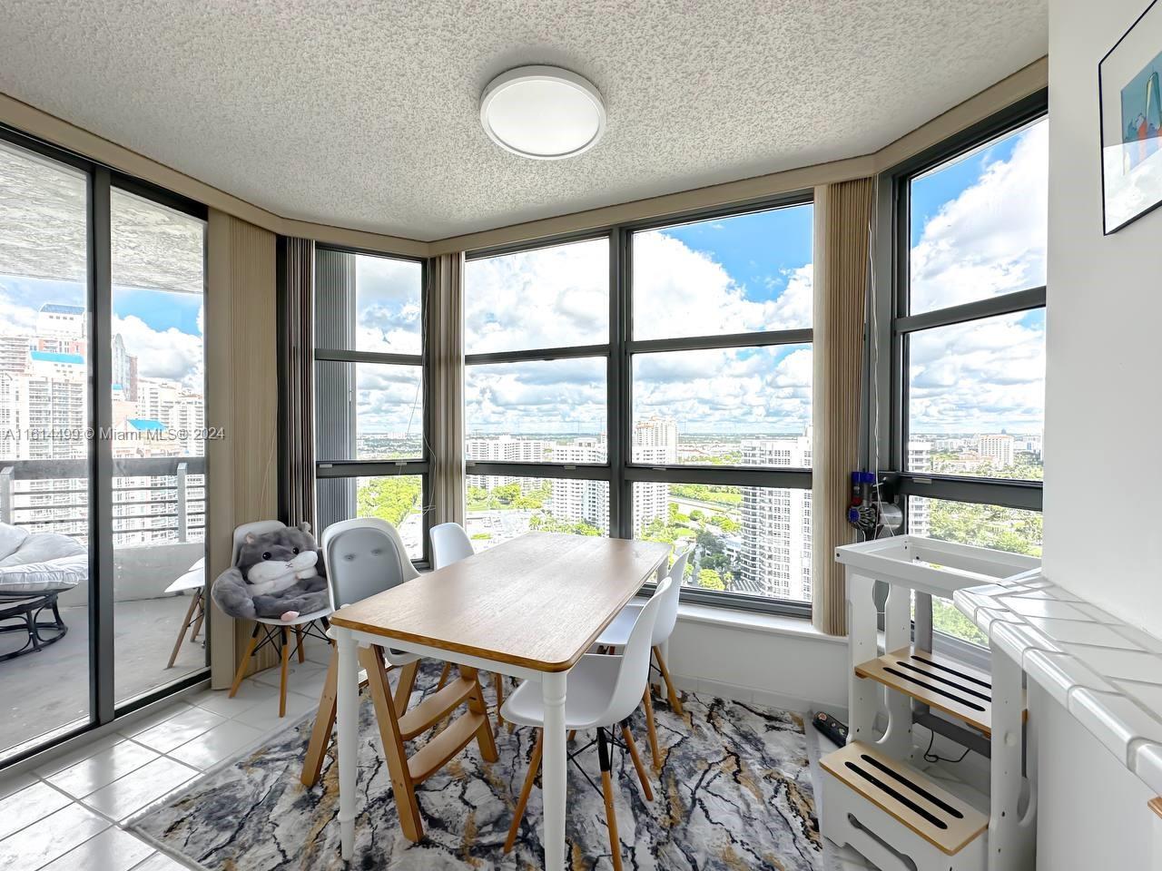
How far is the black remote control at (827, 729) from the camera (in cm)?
207.8
